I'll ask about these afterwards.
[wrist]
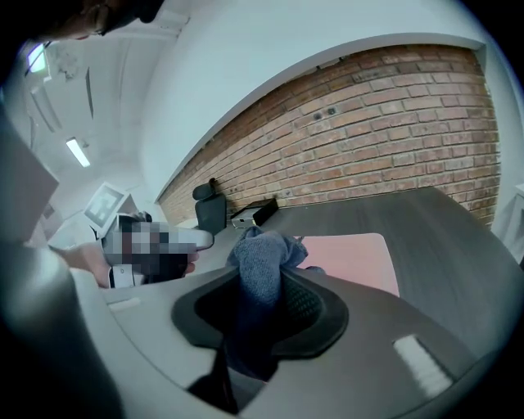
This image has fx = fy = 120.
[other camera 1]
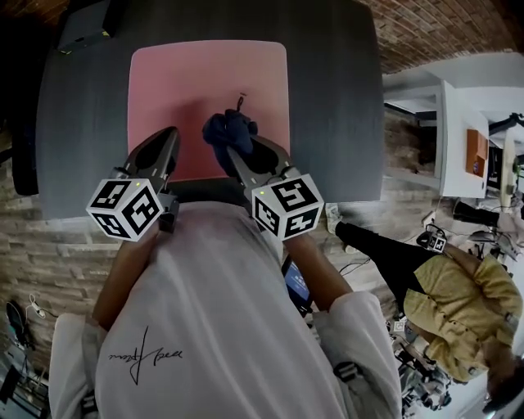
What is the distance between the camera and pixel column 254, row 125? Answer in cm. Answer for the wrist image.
70 cm.

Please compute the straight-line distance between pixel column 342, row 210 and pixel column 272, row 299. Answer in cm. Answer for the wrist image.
53 cm.

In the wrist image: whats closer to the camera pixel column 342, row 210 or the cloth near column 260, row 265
The cloth near column 260, row 265.

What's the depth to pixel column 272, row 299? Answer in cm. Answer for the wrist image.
9 cm.

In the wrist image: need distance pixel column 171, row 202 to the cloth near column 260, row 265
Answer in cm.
289 cm.

